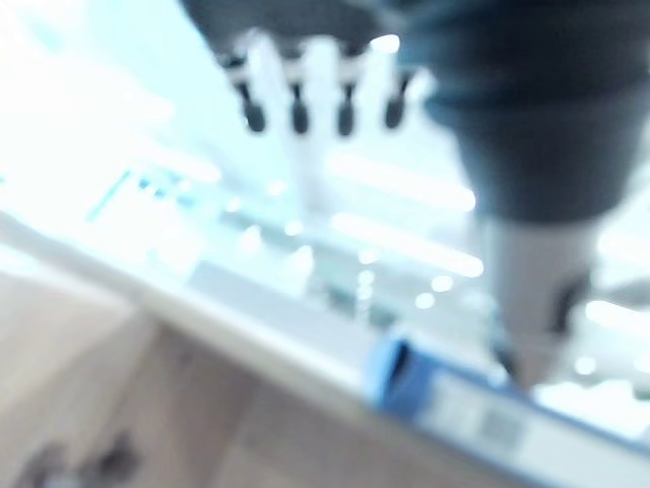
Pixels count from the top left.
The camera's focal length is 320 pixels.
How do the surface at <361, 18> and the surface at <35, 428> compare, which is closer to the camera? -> The surface at <361, 18> is closer to the camera.
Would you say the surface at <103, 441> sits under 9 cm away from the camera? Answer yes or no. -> no
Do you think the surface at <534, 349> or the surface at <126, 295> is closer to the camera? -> The surface at <534, 349>, I think.
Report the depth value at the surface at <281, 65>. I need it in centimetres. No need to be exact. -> Roughly 11 cm from the viewpoint.
